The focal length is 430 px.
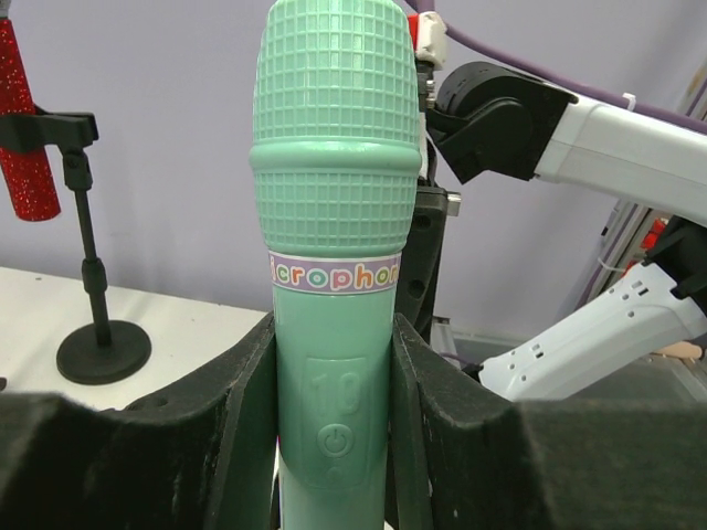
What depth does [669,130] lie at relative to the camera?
10.95 inches

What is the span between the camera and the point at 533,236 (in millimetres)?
678

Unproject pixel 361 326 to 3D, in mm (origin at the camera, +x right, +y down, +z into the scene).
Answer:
(1, 14, 109)

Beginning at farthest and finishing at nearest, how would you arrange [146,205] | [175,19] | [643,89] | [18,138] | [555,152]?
1. [146,205]
2. [643,89]
3. [175,19]
4. [18,138]
5. [555,152]

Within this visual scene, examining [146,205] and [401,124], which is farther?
[146,205]

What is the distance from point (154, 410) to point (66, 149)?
0.46 m

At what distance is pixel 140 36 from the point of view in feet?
1.76

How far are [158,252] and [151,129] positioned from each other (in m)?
0.20

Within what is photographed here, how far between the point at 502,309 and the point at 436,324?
0.380ft

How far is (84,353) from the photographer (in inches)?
21.70

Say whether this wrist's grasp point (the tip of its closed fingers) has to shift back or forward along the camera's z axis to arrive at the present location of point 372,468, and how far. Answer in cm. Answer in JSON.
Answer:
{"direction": "back", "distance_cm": 2.8}

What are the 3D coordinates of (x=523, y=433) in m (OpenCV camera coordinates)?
(0.013, 0.013, 0.034)

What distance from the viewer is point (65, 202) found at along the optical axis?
2.165 ft

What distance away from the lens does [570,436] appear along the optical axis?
32mm

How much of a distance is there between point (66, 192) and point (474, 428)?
77.1 cm

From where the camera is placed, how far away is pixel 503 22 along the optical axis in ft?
1.72

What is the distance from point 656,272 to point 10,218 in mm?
865

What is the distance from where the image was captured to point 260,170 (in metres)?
0.10

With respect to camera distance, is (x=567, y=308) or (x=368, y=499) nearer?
(x=368, y=499)

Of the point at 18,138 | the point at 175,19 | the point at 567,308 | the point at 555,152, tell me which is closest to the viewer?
the point at 555,152

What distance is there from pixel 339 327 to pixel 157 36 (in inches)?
22.88

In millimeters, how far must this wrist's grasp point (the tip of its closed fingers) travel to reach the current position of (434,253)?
75

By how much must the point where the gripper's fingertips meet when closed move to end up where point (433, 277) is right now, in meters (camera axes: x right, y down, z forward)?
(0.045, -0.015, 0.068)

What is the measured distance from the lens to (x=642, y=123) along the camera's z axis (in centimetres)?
27.4

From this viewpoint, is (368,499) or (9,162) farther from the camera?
(9,162)

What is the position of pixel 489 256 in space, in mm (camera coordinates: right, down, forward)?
(216, -22, 700)

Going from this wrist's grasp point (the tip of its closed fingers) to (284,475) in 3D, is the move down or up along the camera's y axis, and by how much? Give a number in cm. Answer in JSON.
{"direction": "down", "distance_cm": 4.1}
